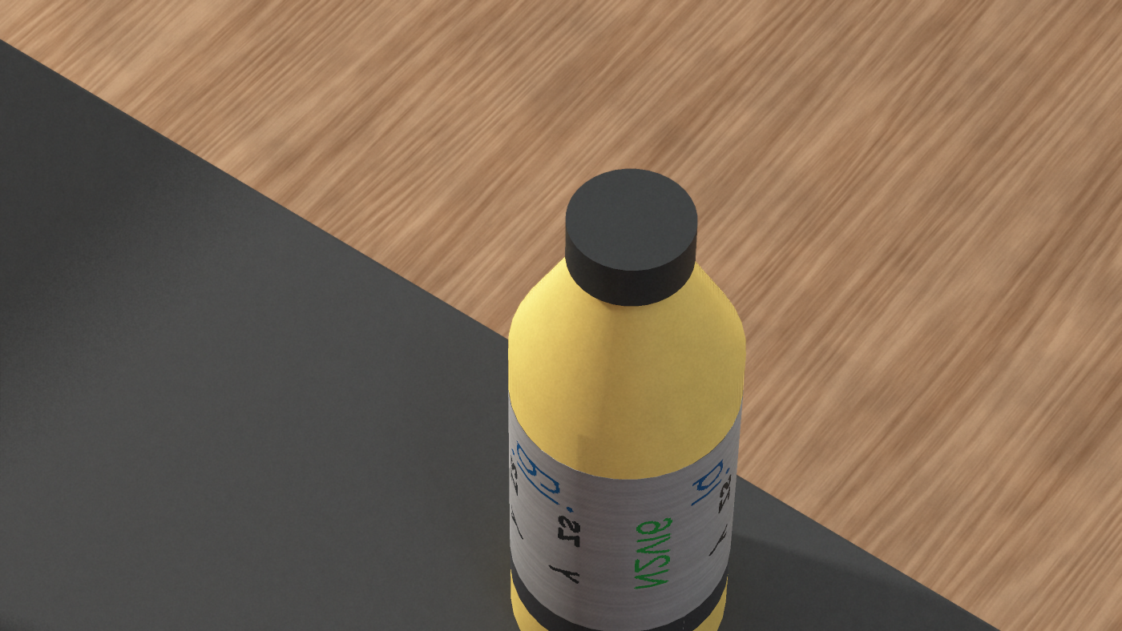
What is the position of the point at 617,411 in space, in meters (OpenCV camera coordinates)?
(0.013, 0.022, 0.769)

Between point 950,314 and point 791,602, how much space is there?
1.254 meters

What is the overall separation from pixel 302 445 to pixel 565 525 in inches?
4.76

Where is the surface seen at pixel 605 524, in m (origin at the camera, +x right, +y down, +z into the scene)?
(0.011, 0.050, 0.800)

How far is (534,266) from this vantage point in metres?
2.132

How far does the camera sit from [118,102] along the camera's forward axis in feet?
7.269

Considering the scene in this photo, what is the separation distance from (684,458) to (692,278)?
0.149 feet

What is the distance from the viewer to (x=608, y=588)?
822 mm

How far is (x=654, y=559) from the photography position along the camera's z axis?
81.3 cm

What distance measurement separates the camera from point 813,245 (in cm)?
214.4

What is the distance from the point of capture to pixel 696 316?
0.768 metres

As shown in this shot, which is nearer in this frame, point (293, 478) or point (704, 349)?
point (704, 349)

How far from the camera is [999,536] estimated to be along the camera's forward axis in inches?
78.97

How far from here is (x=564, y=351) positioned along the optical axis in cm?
76.9

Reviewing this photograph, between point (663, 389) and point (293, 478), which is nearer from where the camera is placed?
point (663, 389)

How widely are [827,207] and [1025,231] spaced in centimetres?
12.9

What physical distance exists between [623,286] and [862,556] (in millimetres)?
165

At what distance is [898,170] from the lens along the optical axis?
2183 mm

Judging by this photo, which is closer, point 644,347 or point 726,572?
point 644,347

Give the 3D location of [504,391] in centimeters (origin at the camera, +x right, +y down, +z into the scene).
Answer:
(-1.6, 2.1, 91.5)

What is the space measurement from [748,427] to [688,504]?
4.127 ft
